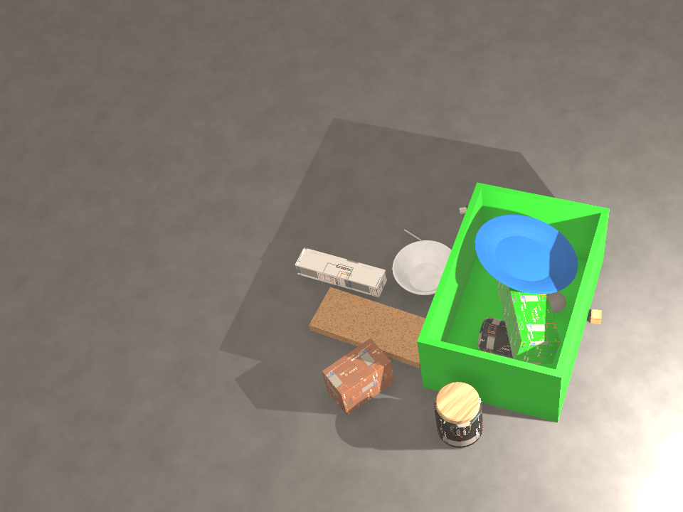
camera depth of the bowl at x=420, y=266 (feet)	7
lens-to-cube at x=595, y=316 distance (feet)	7
deeper object, the box at x=341, y=272 vs the spot at x=337, y=25	spot at x=337, y=25
the spot at x=602, y=48/the jar at x=458, y=414 farther from lens	spot at x=602, y=48
farther item, the spot at x=274, y=117 vs the spot at x=88, y=383	spot at x=274, y=117
depth at the spot at x=523, y=223 (feet)	7
range to the spot at x=377, y=333 (feet)	7
